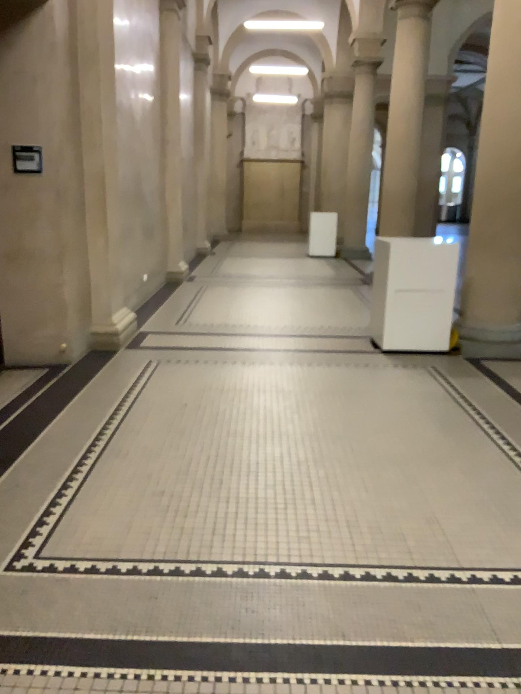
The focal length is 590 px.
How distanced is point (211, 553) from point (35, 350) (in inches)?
119

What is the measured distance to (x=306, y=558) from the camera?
2275 millimetres

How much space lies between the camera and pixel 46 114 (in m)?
4.34

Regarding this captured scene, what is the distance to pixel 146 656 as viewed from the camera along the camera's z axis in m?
1.79

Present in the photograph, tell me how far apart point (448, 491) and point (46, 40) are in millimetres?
4049

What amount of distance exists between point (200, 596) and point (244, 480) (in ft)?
2.88

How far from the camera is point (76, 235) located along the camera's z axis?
15.4 ft

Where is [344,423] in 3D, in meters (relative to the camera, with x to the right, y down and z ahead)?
(0.52, 0.49, 3.64)

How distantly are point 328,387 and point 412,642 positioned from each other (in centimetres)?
250

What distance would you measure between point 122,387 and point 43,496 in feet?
5.09

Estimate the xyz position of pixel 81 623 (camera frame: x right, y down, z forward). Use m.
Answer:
(-0.59, 0.91, 1.92)

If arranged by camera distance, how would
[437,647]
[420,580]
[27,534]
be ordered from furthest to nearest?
[27,534] → [420,580] → [437,647]

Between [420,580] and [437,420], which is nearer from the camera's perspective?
[420,580]

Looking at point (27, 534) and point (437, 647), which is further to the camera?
point (27, 534)

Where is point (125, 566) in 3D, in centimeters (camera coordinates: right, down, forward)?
(-52, 84, 221)

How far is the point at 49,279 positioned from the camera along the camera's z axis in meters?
4.62

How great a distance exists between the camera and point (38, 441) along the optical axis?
330cm

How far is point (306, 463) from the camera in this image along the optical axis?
309 cm

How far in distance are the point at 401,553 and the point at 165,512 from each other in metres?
1.02

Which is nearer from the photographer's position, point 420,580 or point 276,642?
point 276,642

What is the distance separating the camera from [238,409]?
3822 mm

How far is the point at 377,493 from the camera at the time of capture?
9.15ft

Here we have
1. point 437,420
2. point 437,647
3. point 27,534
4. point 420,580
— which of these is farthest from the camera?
point 437,420
